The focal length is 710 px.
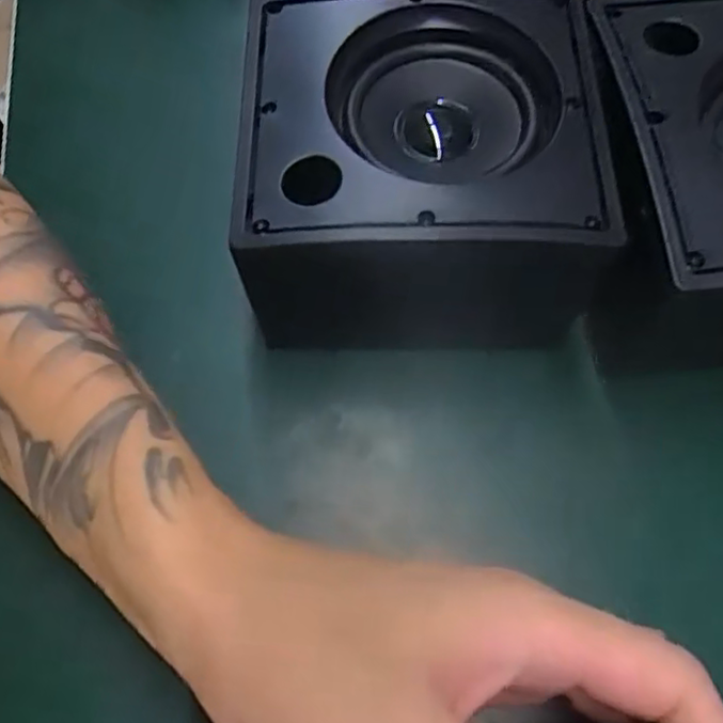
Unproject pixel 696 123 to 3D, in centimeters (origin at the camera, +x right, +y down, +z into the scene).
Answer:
(11.2, -8.0, 24.0)

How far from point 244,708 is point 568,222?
0.158 meters

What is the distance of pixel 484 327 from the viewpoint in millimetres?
270

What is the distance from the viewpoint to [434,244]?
0.213 m

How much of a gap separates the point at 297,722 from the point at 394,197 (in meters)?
0.143

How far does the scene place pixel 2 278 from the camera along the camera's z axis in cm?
22.3

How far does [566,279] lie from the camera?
233 millimetres

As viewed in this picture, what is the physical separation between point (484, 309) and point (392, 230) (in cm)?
5.9

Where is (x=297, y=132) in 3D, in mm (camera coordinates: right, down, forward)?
(-21, -76, 232)

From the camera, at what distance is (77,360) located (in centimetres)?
21.4

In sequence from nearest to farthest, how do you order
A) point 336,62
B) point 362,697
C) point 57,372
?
point 362,697
point 57,372
point 336,62

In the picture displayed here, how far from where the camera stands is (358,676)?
15.6 centimetres

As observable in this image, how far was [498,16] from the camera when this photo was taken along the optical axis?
25.0 cm

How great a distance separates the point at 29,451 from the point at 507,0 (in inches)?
8.71

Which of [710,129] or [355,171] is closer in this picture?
[355,171]

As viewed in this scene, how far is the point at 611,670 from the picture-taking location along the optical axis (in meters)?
0.172

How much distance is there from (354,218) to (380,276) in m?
0.026

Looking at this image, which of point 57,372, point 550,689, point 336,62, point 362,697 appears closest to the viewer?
point 362,697

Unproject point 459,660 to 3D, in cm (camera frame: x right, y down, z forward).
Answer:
(2.2, 6.7, 16.4)

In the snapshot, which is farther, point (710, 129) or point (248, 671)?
point (710, 129)

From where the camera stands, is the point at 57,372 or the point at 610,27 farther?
the point at 610,27

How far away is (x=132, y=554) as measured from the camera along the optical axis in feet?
0.612

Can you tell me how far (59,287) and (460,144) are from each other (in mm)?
146
